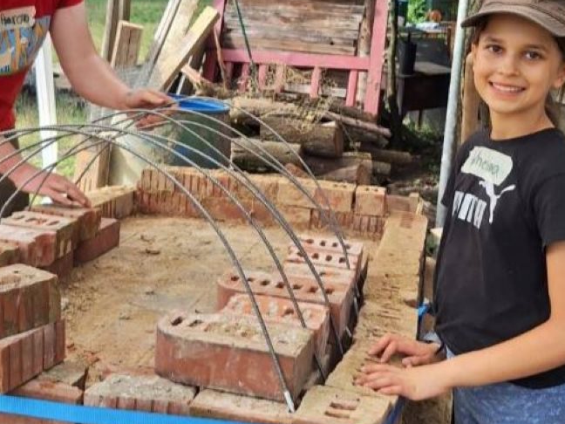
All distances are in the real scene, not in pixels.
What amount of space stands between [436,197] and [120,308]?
6.03 metres

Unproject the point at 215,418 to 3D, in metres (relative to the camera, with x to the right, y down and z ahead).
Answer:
(-0.14, 0.44, 1.95)

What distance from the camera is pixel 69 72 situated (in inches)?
141

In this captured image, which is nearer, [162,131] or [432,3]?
[162,131]

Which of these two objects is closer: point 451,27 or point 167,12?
point 167,12

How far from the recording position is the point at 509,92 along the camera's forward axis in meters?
2.09

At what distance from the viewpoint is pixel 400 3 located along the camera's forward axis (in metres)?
12.7

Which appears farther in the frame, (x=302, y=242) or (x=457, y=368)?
(x=302, y=242)

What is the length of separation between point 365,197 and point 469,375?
6.56 ft

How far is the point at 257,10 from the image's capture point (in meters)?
8.61

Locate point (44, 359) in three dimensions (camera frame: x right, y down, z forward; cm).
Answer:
(-56, 35, 214)

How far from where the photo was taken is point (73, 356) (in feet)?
8.33

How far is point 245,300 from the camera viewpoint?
2.41 meters

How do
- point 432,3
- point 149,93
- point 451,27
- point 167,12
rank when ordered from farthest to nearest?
point 432,3 → point 451,27 → point 167,12 → point 149,93

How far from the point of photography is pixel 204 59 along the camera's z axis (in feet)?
28.5

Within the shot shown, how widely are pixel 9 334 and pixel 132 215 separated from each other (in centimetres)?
211

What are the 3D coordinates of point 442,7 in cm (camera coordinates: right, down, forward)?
(276, -352, 1559)

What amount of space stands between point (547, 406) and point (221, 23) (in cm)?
697

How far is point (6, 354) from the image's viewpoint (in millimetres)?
1980

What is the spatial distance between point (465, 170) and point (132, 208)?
7.17 feet

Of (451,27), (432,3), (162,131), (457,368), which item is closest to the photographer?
(457,368)

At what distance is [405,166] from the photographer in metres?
10.0

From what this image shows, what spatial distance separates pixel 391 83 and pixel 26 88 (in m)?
4.75
